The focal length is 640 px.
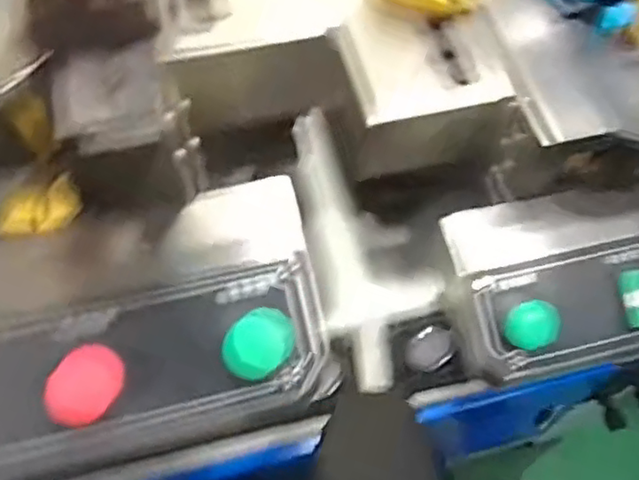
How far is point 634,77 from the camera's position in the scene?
1.804 feet

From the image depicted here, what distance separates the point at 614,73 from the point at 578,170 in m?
0.09

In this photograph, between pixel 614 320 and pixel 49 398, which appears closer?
pixel 49 398

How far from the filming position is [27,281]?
0.46 m

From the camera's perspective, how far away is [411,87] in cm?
56.3

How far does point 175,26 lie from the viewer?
0.44 metres

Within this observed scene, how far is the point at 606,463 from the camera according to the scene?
1.41 meters

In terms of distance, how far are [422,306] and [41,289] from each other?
1.314ft

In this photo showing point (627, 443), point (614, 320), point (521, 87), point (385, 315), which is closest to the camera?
point (521, 87)

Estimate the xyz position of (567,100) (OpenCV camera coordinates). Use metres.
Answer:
(0.209, -0.117, 0.525)

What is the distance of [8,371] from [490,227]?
0.40 m

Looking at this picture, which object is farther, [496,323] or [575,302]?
[575,302]

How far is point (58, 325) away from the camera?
441mm

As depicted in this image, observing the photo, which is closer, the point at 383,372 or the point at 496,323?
the point at 496,323

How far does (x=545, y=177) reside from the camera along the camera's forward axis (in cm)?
59.6

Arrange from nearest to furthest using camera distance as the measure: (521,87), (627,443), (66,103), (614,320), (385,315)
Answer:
(66,103), (521,87), (614,320), (385,315), (627,443)

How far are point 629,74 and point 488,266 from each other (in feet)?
0.69

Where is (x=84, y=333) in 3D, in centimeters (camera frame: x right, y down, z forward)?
(-15.6, 6.2, 43.9)

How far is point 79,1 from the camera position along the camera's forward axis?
0.38m

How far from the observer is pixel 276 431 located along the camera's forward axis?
2.357ft

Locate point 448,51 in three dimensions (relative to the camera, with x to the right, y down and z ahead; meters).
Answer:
(0.122, -0.177, 0.593)

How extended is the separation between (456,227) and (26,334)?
1.192 feet

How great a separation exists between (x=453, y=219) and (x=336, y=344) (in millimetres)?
200
